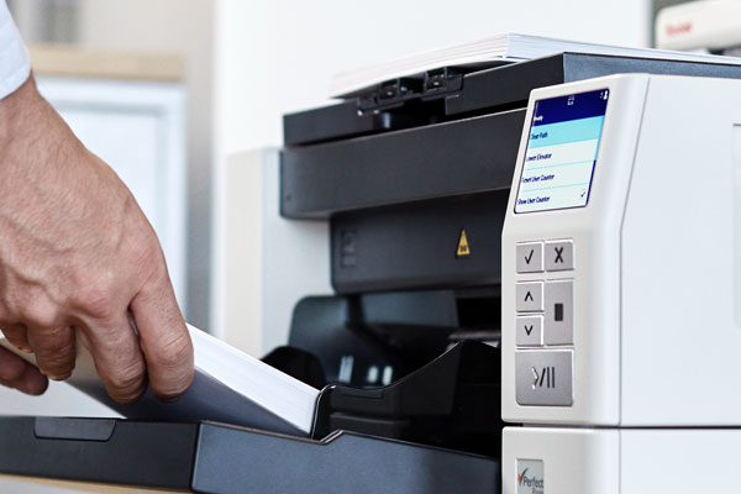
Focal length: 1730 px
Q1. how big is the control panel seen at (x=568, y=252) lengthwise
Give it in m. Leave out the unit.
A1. 0.208

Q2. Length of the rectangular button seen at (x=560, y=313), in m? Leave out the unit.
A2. 0.038

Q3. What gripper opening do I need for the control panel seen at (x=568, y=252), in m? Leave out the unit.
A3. 0.071

